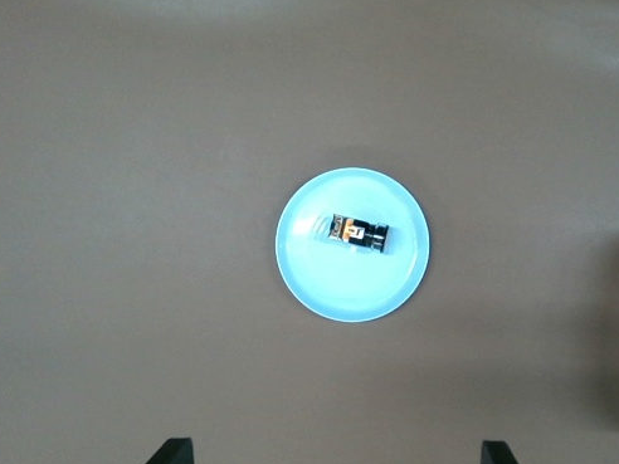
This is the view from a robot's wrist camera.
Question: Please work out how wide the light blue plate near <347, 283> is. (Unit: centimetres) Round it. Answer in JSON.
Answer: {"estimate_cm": 19}

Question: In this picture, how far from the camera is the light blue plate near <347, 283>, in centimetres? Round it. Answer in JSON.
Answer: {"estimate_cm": 60}

